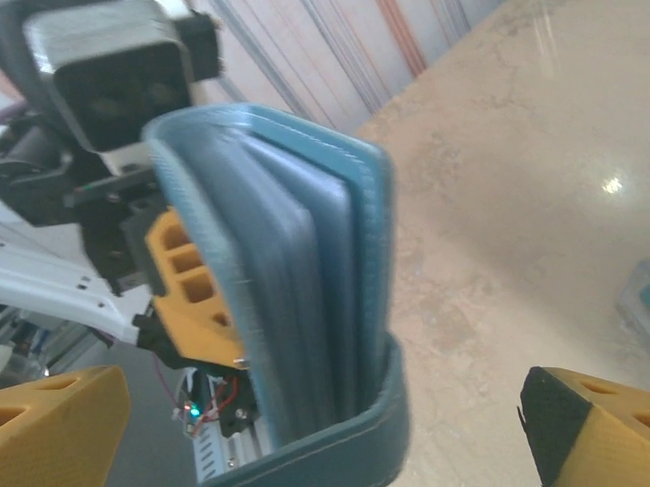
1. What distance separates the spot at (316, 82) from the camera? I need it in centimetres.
69.9 cm
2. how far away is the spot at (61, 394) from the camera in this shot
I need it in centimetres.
7.6 cm
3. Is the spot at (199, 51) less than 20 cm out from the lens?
Yes
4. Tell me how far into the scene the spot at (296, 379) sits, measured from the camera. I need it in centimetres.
7.6 cm
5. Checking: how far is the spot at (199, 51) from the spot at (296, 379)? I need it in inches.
4.7 in
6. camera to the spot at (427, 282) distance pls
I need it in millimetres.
434 mm
